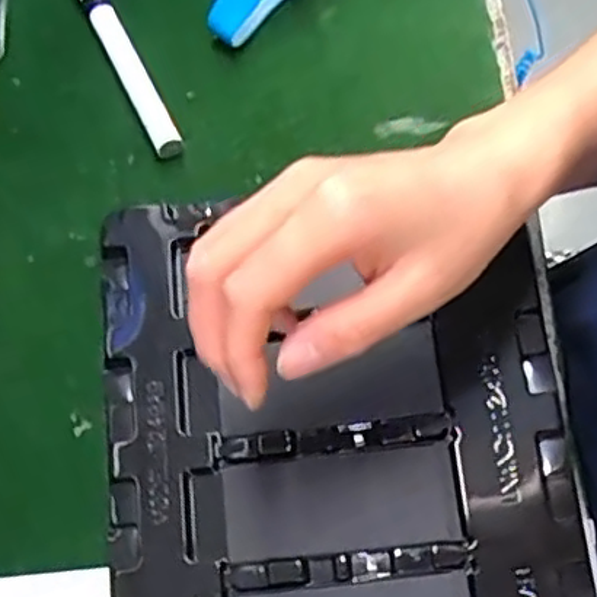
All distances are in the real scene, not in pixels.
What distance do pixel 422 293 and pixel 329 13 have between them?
0.271 meters

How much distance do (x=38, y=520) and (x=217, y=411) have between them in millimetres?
104

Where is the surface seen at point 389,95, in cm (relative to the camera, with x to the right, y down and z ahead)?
(5.2, -11.1, 48.7)

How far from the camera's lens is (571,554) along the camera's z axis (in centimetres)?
35.5

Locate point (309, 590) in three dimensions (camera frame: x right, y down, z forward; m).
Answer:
(0.005, 0.134, 0.362)

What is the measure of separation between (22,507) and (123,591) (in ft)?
0.226

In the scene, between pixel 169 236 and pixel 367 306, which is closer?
pixel 367 306

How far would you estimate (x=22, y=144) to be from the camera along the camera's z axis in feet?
1.608

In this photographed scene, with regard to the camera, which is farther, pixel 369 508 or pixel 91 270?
pixel 91 270

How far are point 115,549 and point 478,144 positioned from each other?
244 mm

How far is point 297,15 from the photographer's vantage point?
0.519 metres

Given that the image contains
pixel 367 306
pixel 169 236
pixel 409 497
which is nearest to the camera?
pixel 367 306

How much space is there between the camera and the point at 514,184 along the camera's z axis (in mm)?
321

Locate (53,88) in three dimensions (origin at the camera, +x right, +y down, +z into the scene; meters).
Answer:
(-0.142, -0.118, 0.506)

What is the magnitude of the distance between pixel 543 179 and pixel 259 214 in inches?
4.55

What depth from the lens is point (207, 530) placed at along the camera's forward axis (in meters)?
0.374

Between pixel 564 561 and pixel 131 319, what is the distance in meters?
0.241

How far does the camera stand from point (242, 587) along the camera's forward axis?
36.3 cm

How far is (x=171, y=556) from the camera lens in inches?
14.55

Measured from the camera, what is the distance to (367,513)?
0.376 m

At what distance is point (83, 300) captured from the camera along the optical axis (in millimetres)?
446

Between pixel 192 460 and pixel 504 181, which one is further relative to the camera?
pixel 192 460

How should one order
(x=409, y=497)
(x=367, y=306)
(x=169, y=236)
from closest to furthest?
(x=367, y=306), (x=409, y=497), (x=169, y=236)
